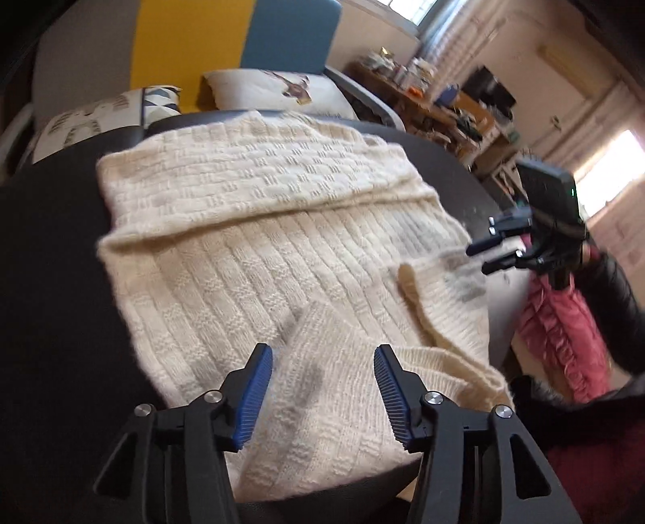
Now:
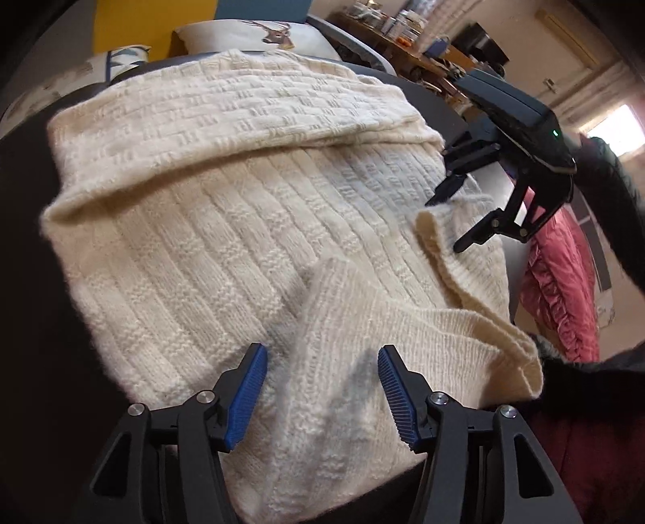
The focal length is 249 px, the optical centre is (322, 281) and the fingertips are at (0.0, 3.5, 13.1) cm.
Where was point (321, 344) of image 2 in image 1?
[299, 361]
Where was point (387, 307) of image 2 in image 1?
[360, 342]
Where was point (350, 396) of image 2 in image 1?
[319, 402]
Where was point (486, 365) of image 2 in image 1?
[454, 396]
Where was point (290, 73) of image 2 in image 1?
[299, 140]
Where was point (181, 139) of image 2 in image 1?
[209, 201]
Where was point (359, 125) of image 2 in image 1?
[354, 190]
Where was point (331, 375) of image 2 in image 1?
[305, 383]
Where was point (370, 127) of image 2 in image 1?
[364, 191]
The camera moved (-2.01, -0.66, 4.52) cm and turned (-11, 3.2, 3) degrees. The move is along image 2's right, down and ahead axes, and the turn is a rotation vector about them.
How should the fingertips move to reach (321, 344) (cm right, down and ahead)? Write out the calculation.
Same point in image 1: (299, 361)
Lens distortion: small
Without the rotation = (299, 361) rotated by (11, -3.2, -3) degrees = (289, 312)
Disparity in x = 289 - 321 = -32 px
Pixels from centre = 289 - 322 = -33 px
Depth = (focal length · move right - pixels from centre · move ahead) / disparity = (249 · (-2.01) - (-33) · 4.52) / (-32) = (-500.49 - (-149.16)) / (-32) = -351.33 / (-32) = 11.0 cm
Right of the camera = (x - centre x) · depth / focal length = (321 - 322) · 11.0 / 249 = 0.0 cm
Down from the camera = (y - centre y) · depth / focal length = (344 - 281) · 11.0 / 249 = 2.8 cm
From the fingertips = (right, down, depth) - fingertips = (0.0, 2.8, 11.0) - (0.0, 3.5, 13.1) = (0.0, -0.7, -2.1) cm
Would the fingertips close on that exact spot? maybe
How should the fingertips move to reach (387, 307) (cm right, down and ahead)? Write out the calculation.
Same point in image 1: (360, 342)
Lens distortion: small
Without the rotation = (360, 342) rotated by (11, -3.2, -3) degrees = (347, 291)
Disparity in x = 347 - 387 = -40 px
Pixels from centre = 347 - 322 = 25 px
Depth = (focal length · move right - pixels from centre · move ahead) / disparity = (249 · (-2.01) - 25 · 4.52) / (-40) = (-500.49 - 113) / (-40) = -613.49 / (-40) = 15.3 cm
Right of the camera = (x - centre x) · depth / focal length = (387 - 322) · 15.3 / 249 = 4.0 cm
Down from the camera = (y - centre y) · depth / focal length = (307 - 281) · 15.3 / 249 = 1.6 cm
From the fingertips = (right, down, depth) - fingertips = (4.0, 1.6, 15.3) - (0.0, 3.5, 13.1) = (4.0, -1.9, 2.2) cm
Would the fingertips close on that exact spot? no
